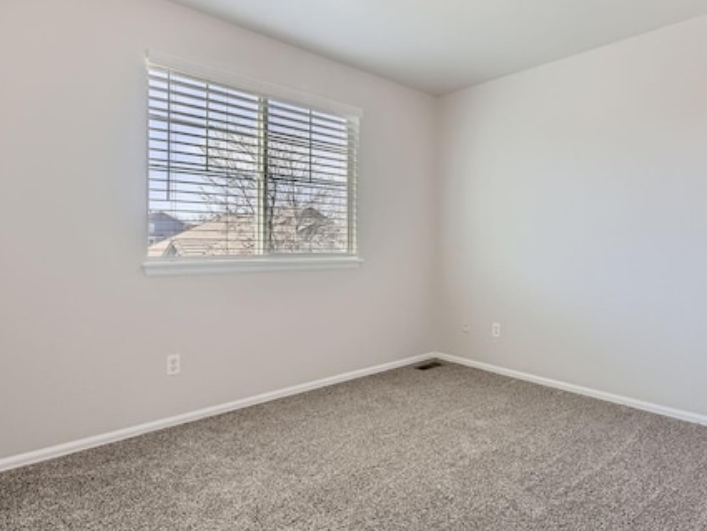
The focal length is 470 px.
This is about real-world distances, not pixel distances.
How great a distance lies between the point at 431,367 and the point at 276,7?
115 inches

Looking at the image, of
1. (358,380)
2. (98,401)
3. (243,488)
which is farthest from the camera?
(358,380)

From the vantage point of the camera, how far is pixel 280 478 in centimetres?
219

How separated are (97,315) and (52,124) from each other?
0.98 meters

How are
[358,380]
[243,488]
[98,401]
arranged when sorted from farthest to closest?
[358,380], [98,401], [243,488]

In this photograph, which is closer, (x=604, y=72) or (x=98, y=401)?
(x=98, y=401)

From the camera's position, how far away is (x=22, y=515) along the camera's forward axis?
1.96 metres

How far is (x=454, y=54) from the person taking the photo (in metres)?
3.27

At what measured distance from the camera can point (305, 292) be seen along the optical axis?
342 cm

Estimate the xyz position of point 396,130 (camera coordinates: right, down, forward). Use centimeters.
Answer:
(38, -115, 394)

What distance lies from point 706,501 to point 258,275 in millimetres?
2621

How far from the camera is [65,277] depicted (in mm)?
2462

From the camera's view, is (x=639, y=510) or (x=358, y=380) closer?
(x=639, y=510)

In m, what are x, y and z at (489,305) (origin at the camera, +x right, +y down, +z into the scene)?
(1.16, 0.33, 3.88)

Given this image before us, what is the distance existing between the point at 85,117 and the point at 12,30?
46 centimetres

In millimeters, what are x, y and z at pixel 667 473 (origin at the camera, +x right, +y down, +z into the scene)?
(1469, 968, 2116)

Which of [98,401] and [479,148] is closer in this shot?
[98,401]

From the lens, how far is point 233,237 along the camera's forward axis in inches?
122

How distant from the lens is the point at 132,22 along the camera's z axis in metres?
2.62

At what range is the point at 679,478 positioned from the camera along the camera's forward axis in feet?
6.78

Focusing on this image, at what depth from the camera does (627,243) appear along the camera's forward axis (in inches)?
118

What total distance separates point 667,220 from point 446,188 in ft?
5.98

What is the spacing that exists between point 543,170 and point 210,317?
2589 millimetres
